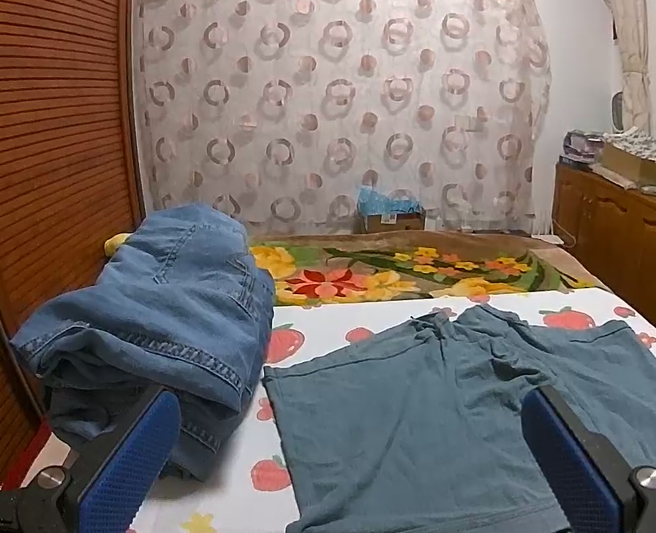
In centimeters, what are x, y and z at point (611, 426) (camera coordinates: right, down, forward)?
(25.5, 14.4, 29.3)

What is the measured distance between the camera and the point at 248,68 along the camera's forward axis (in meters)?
1.992

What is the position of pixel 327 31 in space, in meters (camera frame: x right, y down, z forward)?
(-0.022, -1.224, 1.925)

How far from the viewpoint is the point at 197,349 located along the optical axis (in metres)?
0.272

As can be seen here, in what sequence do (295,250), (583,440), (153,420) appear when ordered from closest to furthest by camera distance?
(583,440)
(153,420)
(295,250)

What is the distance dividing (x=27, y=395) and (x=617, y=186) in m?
2.322

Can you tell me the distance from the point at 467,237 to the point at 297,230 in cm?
102.1

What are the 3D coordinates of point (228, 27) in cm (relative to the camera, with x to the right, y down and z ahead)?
(-53.8, -125.4, 188.9)

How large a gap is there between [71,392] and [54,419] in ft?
0.110

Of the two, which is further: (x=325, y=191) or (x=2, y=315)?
(x=325, y=191)

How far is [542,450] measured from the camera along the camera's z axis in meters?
0.088

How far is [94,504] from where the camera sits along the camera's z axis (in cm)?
6.2

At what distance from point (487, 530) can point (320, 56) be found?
2176mm

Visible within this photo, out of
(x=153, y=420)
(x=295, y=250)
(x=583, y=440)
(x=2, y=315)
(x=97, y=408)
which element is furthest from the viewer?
(x=295, y=250)

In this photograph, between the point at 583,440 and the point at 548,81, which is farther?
the point at 548,81

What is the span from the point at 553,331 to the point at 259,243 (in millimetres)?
1274

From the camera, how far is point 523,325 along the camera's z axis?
448mm

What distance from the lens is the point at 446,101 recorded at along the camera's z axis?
2060mm

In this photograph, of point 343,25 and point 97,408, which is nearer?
point 97,408

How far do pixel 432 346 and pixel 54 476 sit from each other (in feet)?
1.334

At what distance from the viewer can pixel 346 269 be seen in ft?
4.475

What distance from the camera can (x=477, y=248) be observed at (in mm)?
1531

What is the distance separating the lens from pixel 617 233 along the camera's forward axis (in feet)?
5.389
